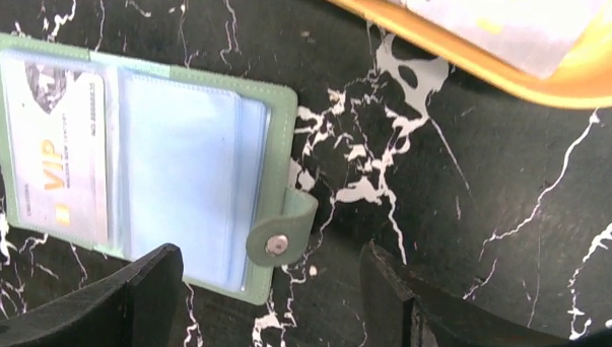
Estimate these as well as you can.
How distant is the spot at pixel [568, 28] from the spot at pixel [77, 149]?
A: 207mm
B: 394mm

A

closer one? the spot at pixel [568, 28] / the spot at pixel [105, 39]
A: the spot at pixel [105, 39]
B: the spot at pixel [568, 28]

B

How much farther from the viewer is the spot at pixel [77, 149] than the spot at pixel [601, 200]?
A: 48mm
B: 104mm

A

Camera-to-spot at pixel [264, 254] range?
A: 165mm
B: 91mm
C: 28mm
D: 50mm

A

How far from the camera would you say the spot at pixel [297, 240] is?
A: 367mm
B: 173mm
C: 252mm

B

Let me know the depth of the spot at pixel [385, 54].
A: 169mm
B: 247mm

A

